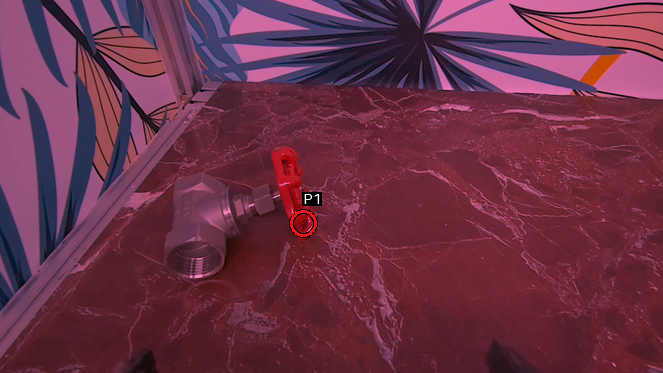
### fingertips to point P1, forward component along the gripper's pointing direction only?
Roughly 12.9 cm ahead of the tips.

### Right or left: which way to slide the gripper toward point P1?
Left, judging by the image.

